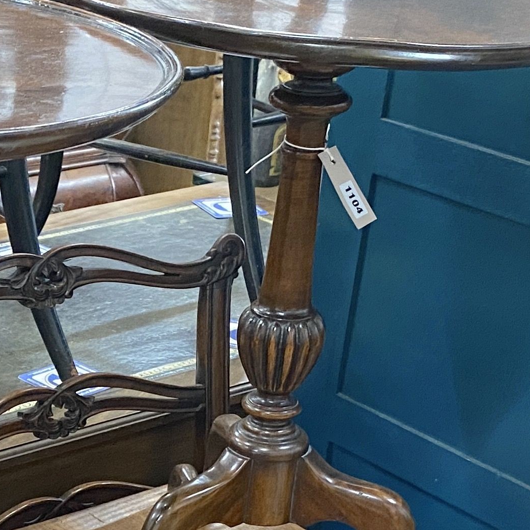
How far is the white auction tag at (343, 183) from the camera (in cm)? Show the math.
Edge pixels: (323, 148), (367, 224)
Real size ≈ 9.7 cm
Size in pixels = √((367 - 323)² + (224 - 148)²) = 88 px
Focal length ≈ 1420 px
Depth = focal length · real size / size in pixels = 1420 · 9.7 / 88 = 156.5 cm
